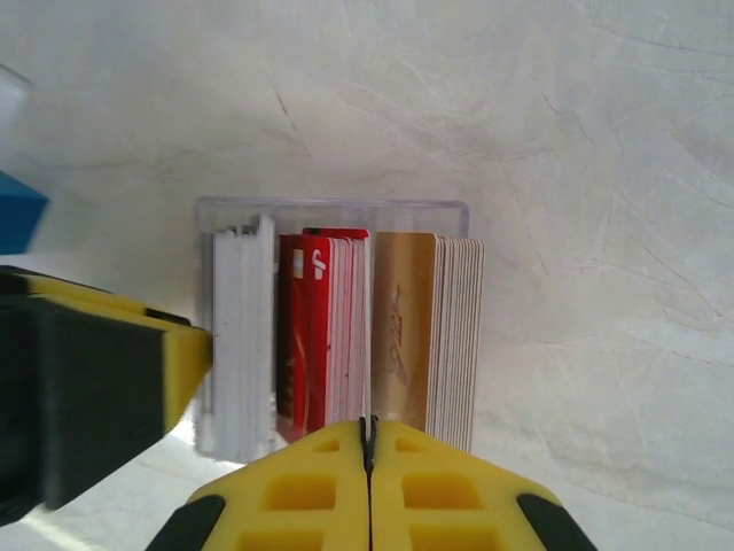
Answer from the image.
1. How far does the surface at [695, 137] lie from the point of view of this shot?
198 millimetres.
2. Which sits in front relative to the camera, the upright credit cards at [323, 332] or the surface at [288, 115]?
The upright credit cards at [323, 332].
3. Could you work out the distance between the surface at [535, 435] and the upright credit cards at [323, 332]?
128 millimetres.
